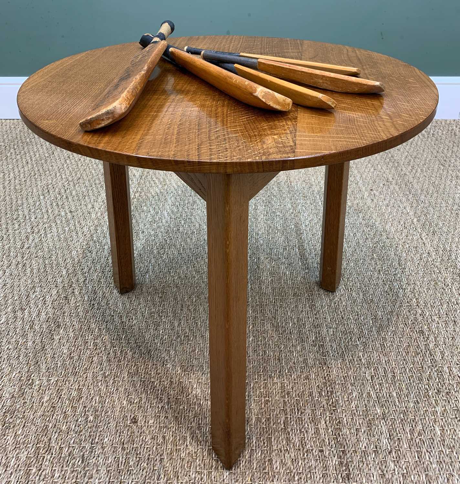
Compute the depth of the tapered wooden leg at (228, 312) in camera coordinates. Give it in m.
About 1.32 metres.
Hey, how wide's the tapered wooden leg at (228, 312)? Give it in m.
About 0.06 metres.
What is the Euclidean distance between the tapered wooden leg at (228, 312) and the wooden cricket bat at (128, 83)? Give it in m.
About 0.43 metres.
